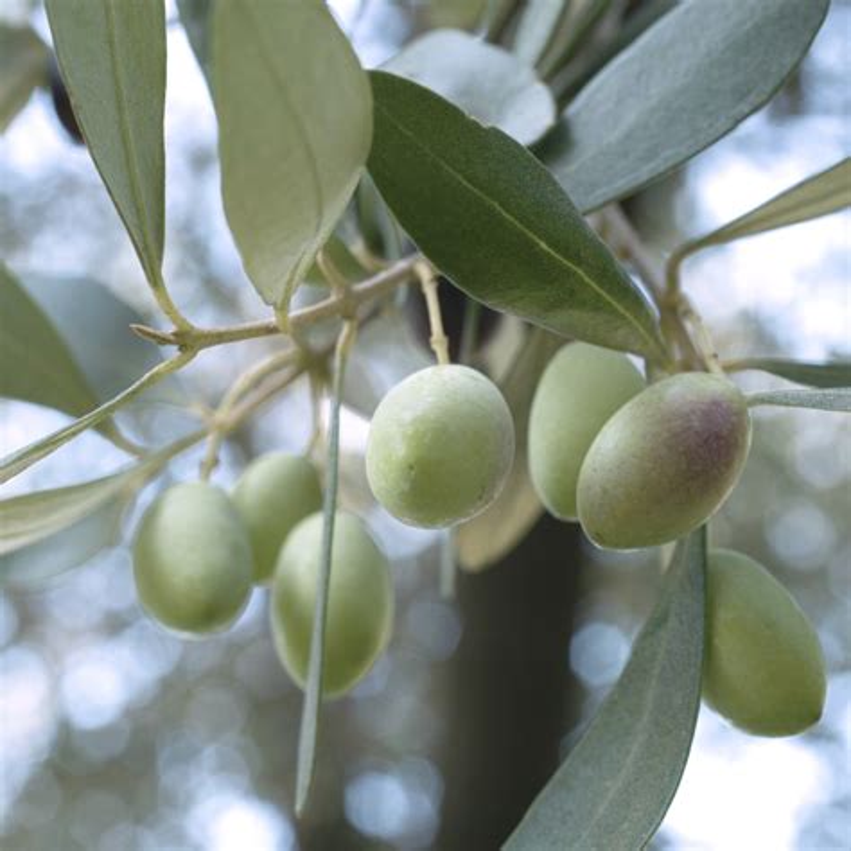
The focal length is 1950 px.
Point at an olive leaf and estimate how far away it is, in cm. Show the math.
Location: (498, 219)
Edge pixels: (372, 83), (663, 356)
Size in pixels = √((663 − 372)² + (356 − 83)²) = 399 px
Actual size ≈ 4.4 cm
Distance from the camera = focal length × actual size ÷ size in pixels = 1950 × 4.4 ÷ 399 = 21.5 cm
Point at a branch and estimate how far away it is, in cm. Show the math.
Location: (293, 320)
Edge pixels: (139, 334), (419, 259)
Size in pixels = √((419 − 139)² + (334 − 259)²) = 290 px
Actual size ≈ 3.6 cm
Distance from the camera = focal length × actual size ÷ size in pixels = 1950 × 3.6 ÷ 290 = 24.2 cm
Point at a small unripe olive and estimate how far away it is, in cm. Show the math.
Location: (760, 650)
Edge pixels: (726, 550), (787, 735)
Size in pixels = √((787 − 726)² + (735 − 550)²) = 195 px
Actual size ≈ 2.3 cm
Distance from the camera = focal length × actual size ÷ size in pixels = 1950 × 2.3 ÷ 195 = 23.0 cm
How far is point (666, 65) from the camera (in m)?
0.244
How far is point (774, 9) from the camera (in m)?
0.233
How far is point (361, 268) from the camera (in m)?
0.279
